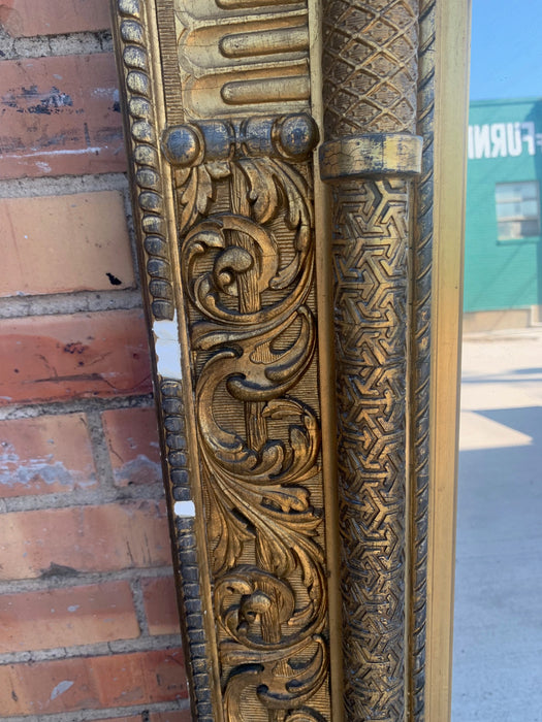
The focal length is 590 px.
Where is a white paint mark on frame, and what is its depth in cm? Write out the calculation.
Position in the image: (167, 349)
Opposite edges: (164, 320), (170, 378)
Size in the image = sqrt((170 - 164)^2 + (378 - 320)^2) = 58 px
Real size ≈ 3.7 cm
Depth = focal length * real size / size in the image = 590 * 3.7 / 58 = 37.6 cm
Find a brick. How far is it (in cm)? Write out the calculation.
Position in the image: (133, 446)
Opposite edges: (125, 408), (141, 483)
Size in the image = sqrt((141 - 125)^2 + (483 - 408)^2) = 77 px
Real size ≈ 5.9 cm
Depth = focal length * real size / size in the image = 590 * 5.9 / 77 = 45.2 cm
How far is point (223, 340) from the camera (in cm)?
38.1
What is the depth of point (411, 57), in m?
0.34
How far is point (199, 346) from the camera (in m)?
0.38
